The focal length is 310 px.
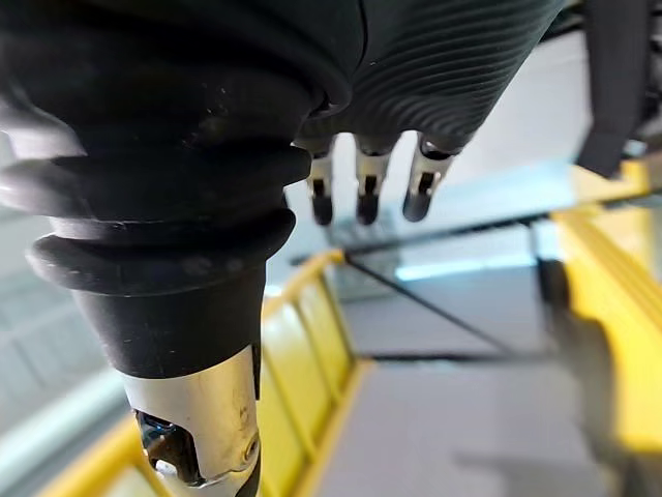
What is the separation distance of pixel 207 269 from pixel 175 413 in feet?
0.136

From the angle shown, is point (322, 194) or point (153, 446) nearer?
point (153, 446)

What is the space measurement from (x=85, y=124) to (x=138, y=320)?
3.7 centimetres

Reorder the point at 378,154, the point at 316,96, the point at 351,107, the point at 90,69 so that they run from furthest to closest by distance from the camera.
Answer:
1. the point at 378,154
2. the point at 351,107
3. the point at 316,96
4. the point at 90,69

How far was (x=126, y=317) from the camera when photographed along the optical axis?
2.45 inches

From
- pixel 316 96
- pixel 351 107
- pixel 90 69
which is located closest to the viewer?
pixel 90 69

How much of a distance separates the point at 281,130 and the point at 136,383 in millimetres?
64

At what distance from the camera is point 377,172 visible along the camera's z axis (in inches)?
5.88

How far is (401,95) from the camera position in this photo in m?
0.085

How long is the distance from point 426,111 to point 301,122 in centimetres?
4.7

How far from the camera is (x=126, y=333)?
0.064 m

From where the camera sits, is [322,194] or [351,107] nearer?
[351,107]

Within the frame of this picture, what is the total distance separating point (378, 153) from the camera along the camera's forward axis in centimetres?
12.8

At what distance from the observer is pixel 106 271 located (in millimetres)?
54

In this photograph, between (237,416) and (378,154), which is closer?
(237,416)

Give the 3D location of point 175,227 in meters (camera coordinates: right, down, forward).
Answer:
(-0.026, -0.006, 0.055)

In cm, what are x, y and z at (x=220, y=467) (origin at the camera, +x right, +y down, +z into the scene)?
(-2.8, 5.7, 8.6)

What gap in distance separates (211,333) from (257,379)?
2.5cm

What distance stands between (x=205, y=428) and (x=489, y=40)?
11.3 centimetres

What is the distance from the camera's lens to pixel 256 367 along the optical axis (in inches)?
3.27

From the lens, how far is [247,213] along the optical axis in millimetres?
63

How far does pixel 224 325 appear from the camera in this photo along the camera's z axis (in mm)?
69

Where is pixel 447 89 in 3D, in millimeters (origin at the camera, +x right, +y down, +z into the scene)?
(33, -46, 85)
